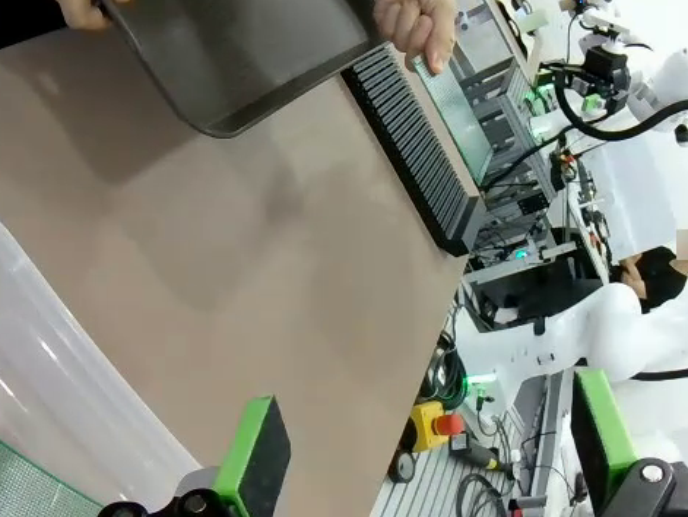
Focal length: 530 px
Measured from the camera, the surface at [325, 241] is 64.9 cm away.
The image puts the surface at [438, 291] at a depth of 86.2 cm.
Looking through the camera, the surface at [88, 86] is about 42.3 cm away.
The surface at [208, 246] appears at a camera distance of 49.7 cm.
A straight line from the surface at [494, 440] to the surface at [325, 241] would be 74.5 cm long.
